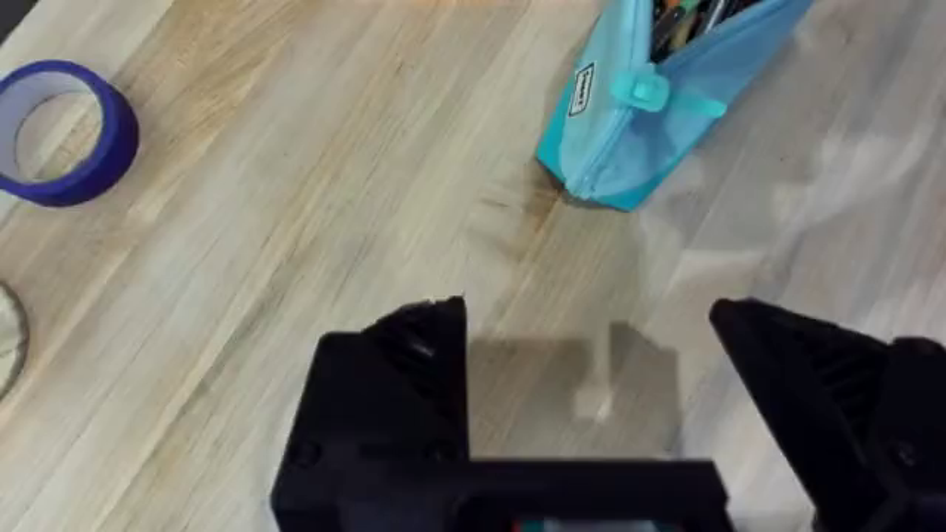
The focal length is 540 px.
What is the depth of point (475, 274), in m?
0.357
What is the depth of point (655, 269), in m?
0.356
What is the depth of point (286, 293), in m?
0.356
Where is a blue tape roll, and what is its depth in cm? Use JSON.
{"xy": [45, 80], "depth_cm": 36.7}
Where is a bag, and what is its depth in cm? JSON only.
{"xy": [639, 110], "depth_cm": 28.6}
